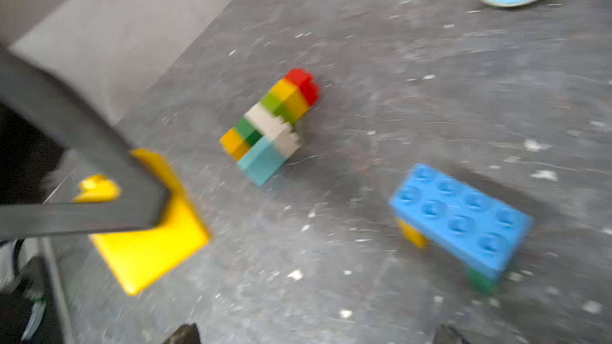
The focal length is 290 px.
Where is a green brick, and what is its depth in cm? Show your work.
Position in the image: (272, 103)
Edge pixels: (264, 96), (292, 124)
Apparent size = √((292 − 264)² + (124 − 96)²) = 40 px
Physical size ≈ 4.2 cm
Depth = focal length × physical size / apparent size = 290 × 4.2 / 40 = 30.4 cm
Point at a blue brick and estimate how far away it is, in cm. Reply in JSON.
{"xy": [464, 220], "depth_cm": 15.4}
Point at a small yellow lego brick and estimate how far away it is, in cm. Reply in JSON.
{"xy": [234, 145], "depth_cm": 30.8}
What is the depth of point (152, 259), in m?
0.100
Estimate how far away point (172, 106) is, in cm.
46.9
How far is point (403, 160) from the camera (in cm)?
25.6
